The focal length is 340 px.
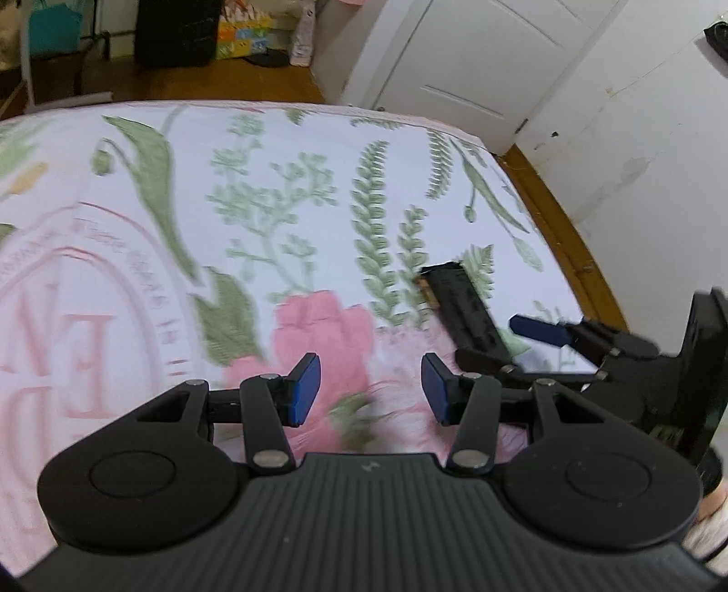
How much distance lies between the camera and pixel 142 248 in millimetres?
218

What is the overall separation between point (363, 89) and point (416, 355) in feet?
3.86

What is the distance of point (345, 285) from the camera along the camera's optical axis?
10.70 inches

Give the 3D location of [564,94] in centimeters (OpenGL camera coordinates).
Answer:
(94.2, 91.0, -125.5)

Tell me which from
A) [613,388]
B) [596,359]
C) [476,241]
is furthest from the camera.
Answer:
[476,241]

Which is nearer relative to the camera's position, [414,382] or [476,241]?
[414,382]

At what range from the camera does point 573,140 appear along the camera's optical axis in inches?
50.77

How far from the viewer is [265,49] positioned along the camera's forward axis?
50.58 inches

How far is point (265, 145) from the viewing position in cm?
32.8

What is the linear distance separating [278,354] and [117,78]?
1432mm

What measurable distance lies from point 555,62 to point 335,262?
1572 mm

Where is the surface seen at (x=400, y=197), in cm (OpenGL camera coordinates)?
(3.4, 9.0, -35.2)

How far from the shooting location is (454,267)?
0.998ft

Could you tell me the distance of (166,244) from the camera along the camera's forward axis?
9.01 inches

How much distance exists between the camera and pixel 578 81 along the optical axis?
1.17 m

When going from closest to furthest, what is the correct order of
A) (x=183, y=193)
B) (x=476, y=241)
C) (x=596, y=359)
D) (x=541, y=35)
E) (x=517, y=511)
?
(x=517, y=511)
(x=596, y=359)
(x=183, y=193)
(x=476, y=241)
(x=541, y=35)

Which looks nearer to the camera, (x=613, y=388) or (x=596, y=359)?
(x=613, y=388)

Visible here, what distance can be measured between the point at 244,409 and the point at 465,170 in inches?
17.40

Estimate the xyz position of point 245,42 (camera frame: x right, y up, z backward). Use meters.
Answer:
(-0.557, 1.084, -1.180)

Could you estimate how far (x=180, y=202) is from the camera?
0.826 ft

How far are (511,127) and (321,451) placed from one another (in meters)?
1.74

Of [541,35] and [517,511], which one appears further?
[541,35]

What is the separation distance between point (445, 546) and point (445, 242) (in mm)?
319
